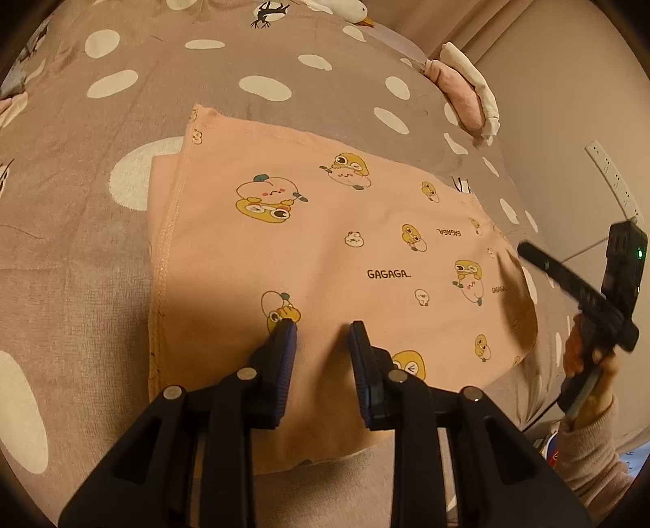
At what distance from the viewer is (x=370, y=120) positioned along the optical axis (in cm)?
29.8

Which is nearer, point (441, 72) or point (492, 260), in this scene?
point (492, 260)

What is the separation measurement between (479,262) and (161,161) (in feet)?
0.93

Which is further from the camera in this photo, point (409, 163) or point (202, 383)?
point (409, 163)

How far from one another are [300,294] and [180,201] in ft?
0.28

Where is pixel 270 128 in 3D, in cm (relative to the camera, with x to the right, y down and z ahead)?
(-4.5, -11.1, 17.8)

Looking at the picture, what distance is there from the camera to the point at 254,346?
105 mm

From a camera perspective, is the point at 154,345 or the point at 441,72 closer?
the point at 154,345

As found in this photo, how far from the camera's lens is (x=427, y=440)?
0.05 m

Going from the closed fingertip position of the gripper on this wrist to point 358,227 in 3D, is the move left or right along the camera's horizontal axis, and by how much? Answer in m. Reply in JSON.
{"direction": "right", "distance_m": 0.022}

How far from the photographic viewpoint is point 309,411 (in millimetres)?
102

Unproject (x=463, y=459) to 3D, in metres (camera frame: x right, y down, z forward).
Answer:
(0.039, 0.055, 0.046)

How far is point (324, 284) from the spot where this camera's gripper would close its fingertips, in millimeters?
25

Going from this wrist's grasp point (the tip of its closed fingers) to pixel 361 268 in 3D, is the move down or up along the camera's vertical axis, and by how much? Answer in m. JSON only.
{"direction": "up", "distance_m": 0.033}

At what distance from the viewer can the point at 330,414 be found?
0.10 meters

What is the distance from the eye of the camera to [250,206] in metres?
0.14

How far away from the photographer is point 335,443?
98mm

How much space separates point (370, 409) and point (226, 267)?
0.09 metres

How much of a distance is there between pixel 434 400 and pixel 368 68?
56.7 cm

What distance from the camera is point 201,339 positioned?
0.10 metres

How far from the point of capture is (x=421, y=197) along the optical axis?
0.745 ft

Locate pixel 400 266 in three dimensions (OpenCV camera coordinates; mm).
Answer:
(50, 1, 163)

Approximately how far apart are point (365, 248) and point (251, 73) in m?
0.28

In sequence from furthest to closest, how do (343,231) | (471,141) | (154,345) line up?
(471,141) > (343,231) > (154,345)

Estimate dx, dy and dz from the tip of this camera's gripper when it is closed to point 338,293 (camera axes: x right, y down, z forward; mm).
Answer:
(7, -19, 5)

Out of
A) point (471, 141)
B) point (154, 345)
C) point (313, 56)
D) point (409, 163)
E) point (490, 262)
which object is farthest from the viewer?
point (471, 141)

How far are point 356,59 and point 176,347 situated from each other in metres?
0.56
